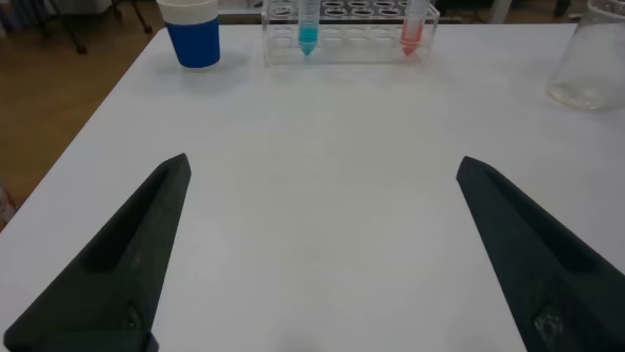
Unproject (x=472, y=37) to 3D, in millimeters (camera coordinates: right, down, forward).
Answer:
(271, -234, 592)

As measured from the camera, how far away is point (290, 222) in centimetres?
28.6

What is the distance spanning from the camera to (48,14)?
2578mm

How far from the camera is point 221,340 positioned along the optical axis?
0.21m

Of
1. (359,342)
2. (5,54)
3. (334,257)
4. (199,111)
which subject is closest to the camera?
(359,342)

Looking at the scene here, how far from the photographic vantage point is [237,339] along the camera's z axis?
0.21 metres

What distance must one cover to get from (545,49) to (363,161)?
1.419ft

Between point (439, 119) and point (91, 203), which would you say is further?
point (439, 119)

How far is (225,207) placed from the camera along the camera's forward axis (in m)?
0.29

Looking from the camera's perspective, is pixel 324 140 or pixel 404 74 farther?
pixel 404 74

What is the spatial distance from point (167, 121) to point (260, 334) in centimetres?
27.0

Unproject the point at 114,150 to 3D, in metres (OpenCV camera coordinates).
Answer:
(-0.206, -0.027, 0.346)

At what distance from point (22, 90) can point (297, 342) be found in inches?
92.14

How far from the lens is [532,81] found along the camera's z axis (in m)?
0.48

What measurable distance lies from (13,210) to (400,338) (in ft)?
4.69

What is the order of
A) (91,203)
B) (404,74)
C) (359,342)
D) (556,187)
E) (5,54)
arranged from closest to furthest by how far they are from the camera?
(359,342) → (91,203) → (556,187) → (404,74) → (5,54)

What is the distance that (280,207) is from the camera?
0.976 feet

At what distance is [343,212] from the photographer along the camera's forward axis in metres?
0.30

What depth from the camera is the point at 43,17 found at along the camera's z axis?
2.53 metres

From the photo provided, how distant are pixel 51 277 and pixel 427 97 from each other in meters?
0.43

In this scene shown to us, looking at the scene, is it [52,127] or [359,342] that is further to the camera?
[52,127]

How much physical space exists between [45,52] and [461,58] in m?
2.69

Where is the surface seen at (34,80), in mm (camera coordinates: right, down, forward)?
(-1623, -560, 1913)
